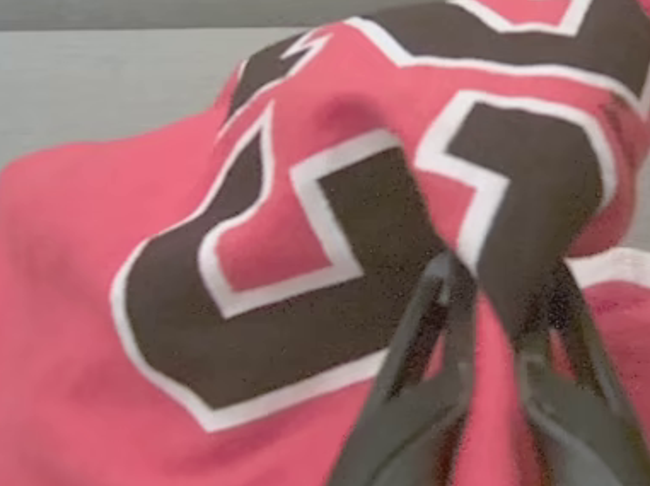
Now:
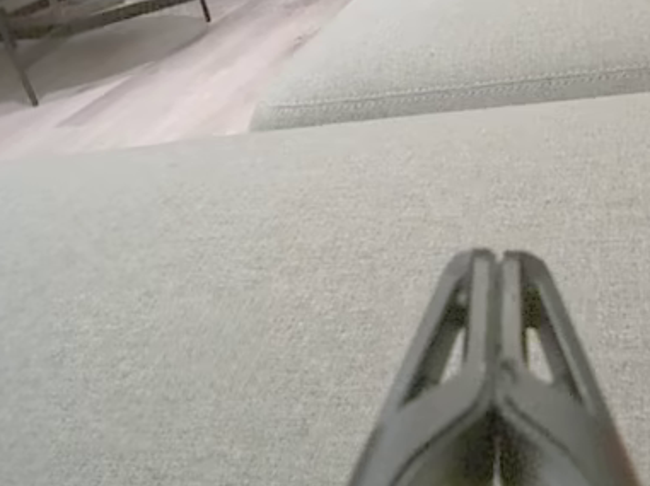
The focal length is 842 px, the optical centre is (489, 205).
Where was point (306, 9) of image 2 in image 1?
out of view
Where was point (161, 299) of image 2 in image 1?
out of view
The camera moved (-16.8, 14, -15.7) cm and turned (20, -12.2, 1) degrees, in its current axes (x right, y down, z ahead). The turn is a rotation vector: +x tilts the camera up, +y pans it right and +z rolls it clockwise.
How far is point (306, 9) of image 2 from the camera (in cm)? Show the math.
Match in image 1: out of view, so can't triangulate
Depth: about 263.7 cm
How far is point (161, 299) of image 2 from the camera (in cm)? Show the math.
Match in image 1: out of view, so can't triangulate
Depth: about 37.1 cm
